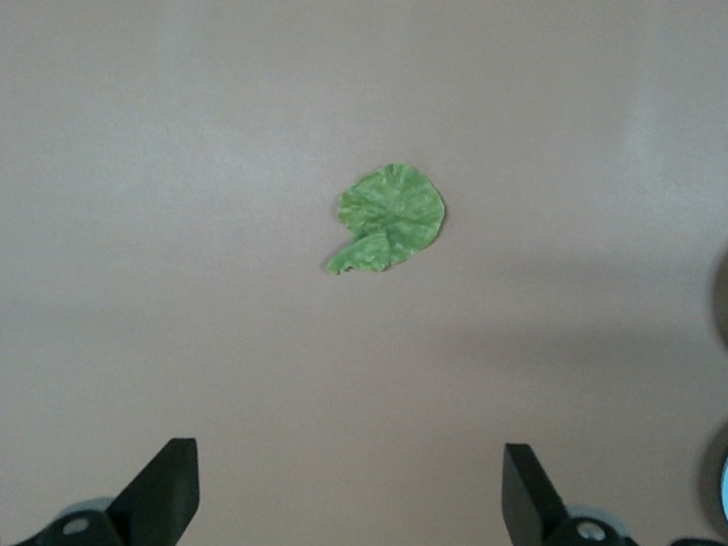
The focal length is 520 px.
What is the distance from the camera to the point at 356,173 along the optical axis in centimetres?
58.2

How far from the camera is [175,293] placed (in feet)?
2.018

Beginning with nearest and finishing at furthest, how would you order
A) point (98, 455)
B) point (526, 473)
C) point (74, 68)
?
point (526, 473), point (74, 68), point (98, 455)

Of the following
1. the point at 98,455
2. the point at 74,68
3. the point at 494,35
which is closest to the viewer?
the point at 494,35

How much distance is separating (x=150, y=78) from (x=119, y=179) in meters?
0.121

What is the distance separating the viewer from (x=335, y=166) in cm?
58.4

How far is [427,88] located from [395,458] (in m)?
0.426

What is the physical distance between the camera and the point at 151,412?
0.633m

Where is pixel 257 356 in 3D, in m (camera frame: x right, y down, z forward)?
(-0.124, 0.098, 0.615)

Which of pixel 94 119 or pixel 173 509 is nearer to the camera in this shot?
pixel 173 509

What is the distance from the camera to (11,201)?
62.0 cm

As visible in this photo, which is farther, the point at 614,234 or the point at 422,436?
the point at 422,436

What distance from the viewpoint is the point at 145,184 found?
60.4 centimetres

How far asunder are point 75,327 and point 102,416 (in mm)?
114

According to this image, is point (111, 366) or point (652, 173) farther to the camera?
point (111, 366)

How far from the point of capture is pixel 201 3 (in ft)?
1.893

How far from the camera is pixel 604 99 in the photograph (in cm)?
55.1

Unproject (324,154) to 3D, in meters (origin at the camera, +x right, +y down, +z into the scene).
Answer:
(-0.044, -0.133, 0.583)

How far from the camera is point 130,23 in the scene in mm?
586

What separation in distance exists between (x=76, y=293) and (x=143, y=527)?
582 millimetres

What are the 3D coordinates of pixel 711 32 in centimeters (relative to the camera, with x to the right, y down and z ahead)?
(37.1, -25.7, 53.5)

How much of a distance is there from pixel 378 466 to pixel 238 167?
38.4cm

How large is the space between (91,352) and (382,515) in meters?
0.401
